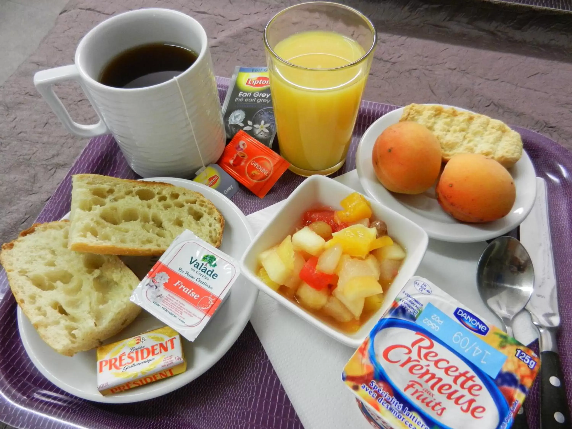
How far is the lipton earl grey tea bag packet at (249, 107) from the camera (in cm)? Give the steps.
Edge pixels: (258, 67), (266, 146)
True span ~ 6.9 cm
Span in the image = sqrt((266 - 258)**2 + (146 - 67)**2) = 79 px
Focal length ~ 410 px
Depth = focal length * true span / span in the image = 410 * 6.9 / 79 = 35.8 cm
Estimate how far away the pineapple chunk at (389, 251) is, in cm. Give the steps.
Edge pixels: (373, 253), (405, 253)
True span ~ 2.0 cm
Span in the image = 405 - 373 = 32 px
Depth = focal length * true span / span in the image = 410 * 2.0 / 32 = 25.6 cm
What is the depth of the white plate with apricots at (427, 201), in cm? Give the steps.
Edge pixels: (356, 149), (530, 212)
True span ~ 12.3 cm
Span in the image = sqrt((530 - 356)**2 + (212 - 149)**2) = 185 px
Depth = focal length * true span / span in the image = 410 * 12.3 / 185 = 27.3 cm
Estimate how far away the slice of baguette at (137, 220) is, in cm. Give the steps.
Edge pixels: (69, 214), (224, 226)
True span ~ 10.5 cm
Span in the image = sqrt((224 - 69)**2 + (226 - 214)**2) = 155 px
Depth = focal length * true span / span in the image = 410 * 10.5 / 155 = 27.8 cm
